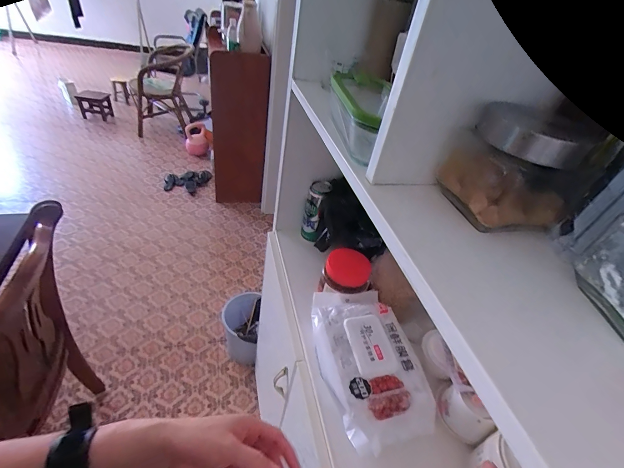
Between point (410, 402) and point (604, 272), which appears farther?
point (410, 402)

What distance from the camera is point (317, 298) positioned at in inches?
25.74

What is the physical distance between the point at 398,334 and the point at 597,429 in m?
0.368

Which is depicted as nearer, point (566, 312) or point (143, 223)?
point (566, 312)

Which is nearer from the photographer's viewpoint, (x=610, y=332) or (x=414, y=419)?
(x=610, y=332)

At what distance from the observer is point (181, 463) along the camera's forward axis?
1.077 ft

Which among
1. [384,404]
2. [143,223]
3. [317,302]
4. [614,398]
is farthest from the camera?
[143,223]

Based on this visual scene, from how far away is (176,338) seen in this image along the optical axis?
59.03 inches

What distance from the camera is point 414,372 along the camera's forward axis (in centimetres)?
54.3

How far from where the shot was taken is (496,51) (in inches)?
11.15

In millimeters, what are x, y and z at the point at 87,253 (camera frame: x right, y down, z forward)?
(-1302, 112, 1826)

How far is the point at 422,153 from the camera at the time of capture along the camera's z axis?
0.343m

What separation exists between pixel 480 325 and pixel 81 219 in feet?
8.075

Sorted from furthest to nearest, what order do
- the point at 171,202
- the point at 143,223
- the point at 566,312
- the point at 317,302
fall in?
the point at 171,202 > the point at 143,223 > the point at 317,302 > the point at 566,312

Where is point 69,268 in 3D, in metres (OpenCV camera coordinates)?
(-1.346, 0.193, 1.746)

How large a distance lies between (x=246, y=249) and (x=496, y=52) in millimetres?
1885

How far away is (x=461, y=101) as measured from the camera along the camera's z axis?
1.023 feet

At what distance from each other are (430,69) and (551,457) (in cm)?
32.6

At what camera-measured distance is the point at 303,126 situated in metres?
0.672

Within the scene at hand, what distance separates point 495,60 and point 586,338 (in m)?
0.252

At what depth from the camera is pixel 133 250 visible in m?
1.886

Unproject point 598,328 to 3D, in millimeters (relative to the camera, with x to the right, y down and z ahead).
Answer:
(233, 77, 258)

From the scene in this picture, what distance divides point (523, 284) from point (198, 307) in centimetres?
162.1
